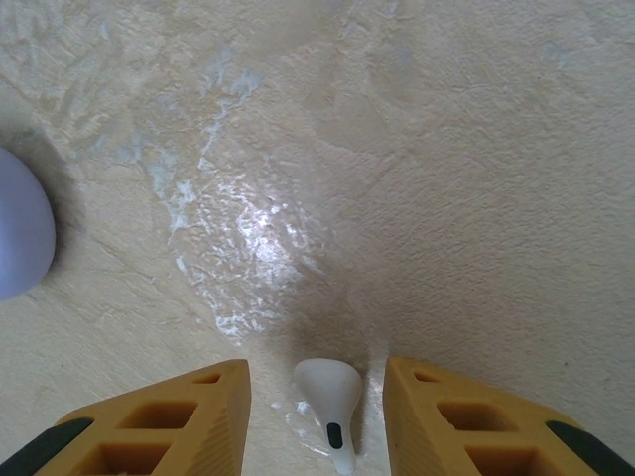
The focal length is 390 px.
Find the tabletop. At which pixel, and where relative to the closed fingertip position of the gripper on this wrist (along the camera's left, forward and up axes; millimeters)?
(446, 149), offset (-26, -14, 52)

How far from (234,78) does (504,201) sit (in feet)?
0.218

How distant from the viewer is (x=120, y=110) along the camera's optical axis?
10.6 cm

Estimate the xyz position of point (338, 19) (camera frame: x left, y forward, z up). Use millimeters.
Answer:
(-5, 82, 46)

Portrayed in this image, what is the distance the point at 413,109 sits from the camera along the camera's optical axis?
0.081m

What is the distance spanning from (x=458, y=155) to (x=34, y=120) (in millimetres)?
122

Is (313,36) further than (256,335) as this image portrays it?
No

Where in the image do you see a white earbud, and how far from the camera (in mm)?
(328, 397), 89 mm

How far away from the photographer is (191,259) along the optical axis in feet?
0.354

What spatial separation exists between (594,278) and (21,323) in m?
0.175

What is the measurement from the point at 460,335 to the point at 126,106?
0.103m

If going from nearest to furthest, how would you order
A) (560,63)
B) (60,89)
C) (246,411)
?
1. (560,63)
2. (246,411)
3. (60,89)

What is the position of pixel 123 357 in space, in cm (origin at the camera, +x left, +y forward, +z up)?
(6.2, 12.5, -3.9)

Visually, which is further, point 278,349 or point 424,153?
point 278,349

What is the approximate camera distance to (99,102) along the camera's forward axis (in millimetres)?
108

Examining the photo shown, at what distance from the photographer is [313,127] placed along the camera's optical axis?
8.9 centimetres

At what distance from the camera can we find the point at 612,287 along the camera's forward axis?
75mm

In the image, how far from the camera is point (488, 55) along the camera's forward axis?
7.4 centimetres

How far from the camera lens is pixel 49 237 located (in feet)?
0.382
